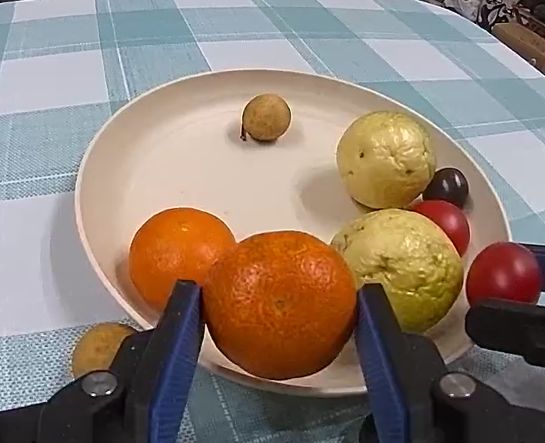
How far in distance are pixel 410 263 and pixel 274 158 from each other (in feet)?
0.428

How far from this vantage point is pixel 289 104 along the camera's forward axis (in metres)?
0.306

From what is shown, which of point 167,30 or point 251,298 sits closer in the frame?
point 251,298

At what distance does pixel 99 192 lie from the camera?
21.6 cm

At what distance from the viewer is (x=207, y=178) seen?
0.840 ft

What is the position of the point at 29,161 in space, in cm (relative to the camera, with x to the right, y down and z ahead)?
(-14.3, -3.3, 25.0)

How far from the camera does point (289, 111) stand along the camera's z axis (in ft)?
0.922

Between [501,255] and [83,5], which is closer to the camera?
[501,255]

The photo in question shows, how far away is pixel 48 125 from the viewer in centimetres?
27.4

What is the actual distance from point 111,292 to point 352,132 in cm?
14.3

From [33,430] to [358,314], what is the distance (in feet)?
0.269

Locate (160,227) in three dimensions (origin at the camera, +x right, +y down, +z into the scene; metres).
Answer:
(-0.044, 0.003, 0.184)

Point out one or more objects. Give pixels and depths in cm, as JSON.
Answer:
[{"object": "cream plate", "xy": [168, 167], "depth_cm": 25.6}, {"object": "small brown longan", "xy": [266, 118], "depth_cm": 27.4}, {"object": "large orange", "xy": [280, 301], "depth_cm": 11.6}]

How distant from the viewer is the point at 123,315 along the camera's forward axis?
19.6 centimetres

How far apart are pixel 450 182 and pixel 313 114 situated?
0.359ft

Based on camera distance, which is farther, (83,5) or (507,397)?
(83,5)

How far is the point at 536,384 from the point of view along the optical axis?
19.5 cm

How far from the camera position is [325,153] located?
0.287 metres
